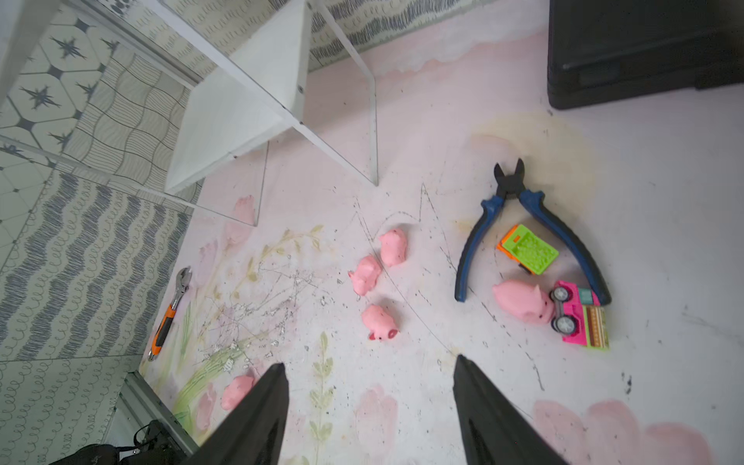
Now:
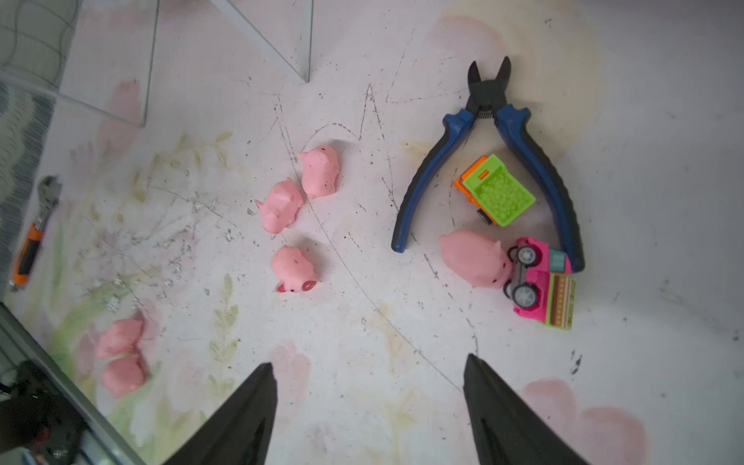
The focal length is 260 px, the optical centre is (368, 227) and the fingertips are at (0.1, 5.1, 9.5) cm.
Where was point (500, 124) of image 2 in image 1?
[523, 202]
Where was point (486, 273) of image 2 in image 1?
[532, 310]
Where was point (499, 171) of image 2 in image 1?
[528, 235]
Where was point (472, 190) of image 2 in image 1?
[510, 250]
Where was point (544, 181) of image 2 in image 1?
[564, 239]
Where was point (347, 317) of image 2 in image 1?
[424, 360]
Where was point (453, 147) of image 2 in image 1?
[491, 220]
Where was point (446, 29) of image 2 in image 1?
[474, 143]
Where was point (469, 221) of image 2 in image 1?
[513, 273]
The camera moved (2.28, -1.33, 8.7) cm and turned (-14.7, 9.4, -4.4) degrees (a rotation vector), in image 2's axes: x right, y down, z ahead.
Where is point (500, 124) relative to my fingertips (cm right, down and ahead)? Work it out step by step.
Match in image 1: (523, 202)
Lens distortion: small, but non-square pixels can throw off triangulation
Depth ≈ 18.1 cm
Right of the camera ≈ 9.2 cm
Down from the camera ≈ -6.7 cm
Offset = (right, down, depth) - fingertips = (9.2, -6.7, 18.1) - (0.1, 5.1, 9.5) = (9.1, -11.8, 8.6) cm
Between the fingers? no
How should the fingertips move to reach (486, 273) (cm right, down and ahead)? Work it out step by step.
Match in image 1: (532, 310)
Lens distortion: small, but non-square pixels can throw off triangulation
Depth ≈ 16.7 cm
Right of the camera ≈ 7.6 cm
Down from the camera ≈ 2.7 cm
Offset = (right, down, depth) - fingertips = (7.6, 2.7, 16.7) - (0.1, 5.1, 9.5) = (7.5, -2.4, 7.2) cm
Between the fingers? no
